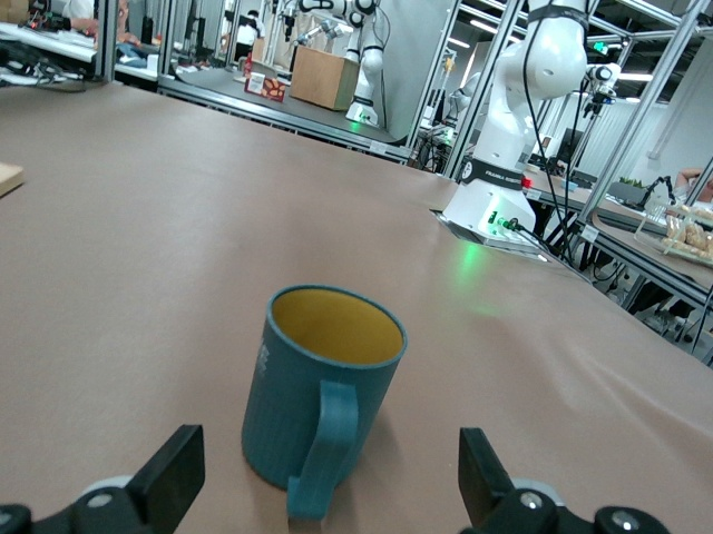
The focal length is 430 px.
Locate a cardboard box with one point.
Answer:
(323, 76)

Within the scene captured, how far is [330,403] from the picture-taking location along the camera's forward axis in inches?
7.61

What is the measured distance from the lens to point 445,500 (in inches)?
10.51

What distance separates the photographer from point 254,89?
2.403 m

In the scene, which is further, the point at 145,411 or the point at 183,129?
the point at 183,129

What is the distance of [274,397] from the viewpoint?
21.9 cm

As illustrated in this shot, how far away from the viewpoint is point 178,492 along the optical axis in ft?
0.425

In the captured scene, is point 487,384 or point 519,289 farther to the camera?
point 519,289

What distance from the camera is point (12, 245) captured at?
0.380 m

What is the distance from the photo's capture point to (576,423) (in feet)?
1.261

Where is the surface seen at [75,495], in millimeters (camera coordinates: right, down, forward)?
(-136, 107, 205)

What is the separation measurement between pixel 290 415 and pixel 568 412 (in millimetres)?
298

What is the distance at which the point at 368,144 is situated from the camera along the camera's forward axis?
2080 mm

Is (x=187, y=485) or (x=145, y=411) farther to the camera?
(x=145, y=411)

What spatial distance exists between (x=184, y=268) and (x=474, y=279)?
1.366 ft

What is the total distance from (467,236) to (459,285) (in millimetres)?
287

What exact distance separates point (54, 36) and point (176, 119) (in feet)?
4.950

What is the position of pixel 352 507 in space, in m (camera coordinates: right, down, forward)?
(-0.004, 0.134, 0.244)
